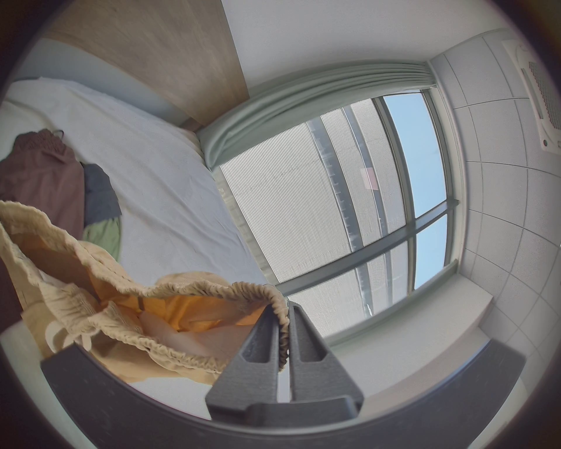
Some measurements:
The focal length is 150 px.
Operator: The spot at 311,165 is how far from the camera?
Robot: approximately 117.6 cm
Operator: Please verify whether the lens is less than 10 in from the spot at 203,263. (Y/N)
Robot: N
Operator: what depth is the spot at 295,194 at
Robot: approximately 124.1 cm
